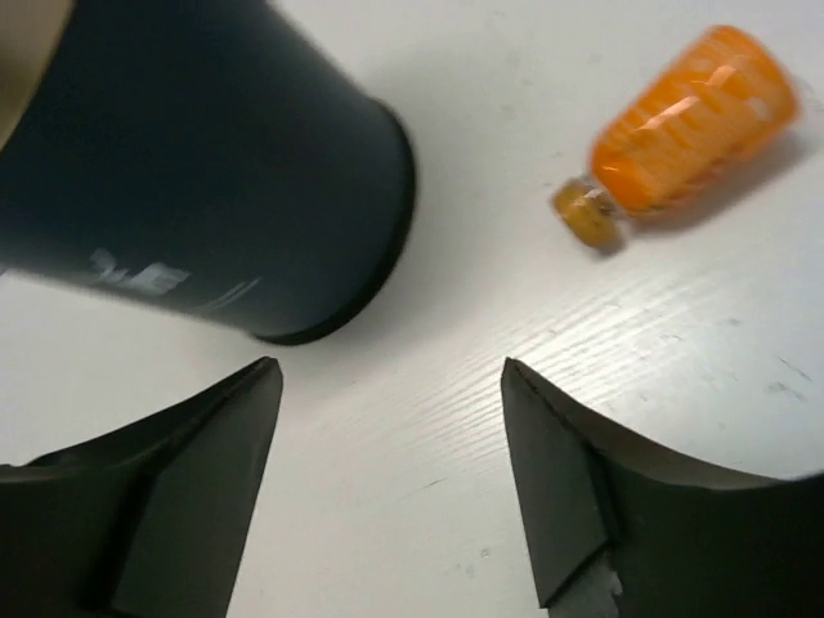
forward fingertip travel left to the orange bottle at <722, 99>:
14.2 cm
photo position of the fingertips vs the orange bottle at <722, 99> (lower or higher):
Lower
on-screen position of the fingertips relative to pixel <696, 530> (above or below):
Above
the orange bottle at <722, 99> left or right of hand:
Right
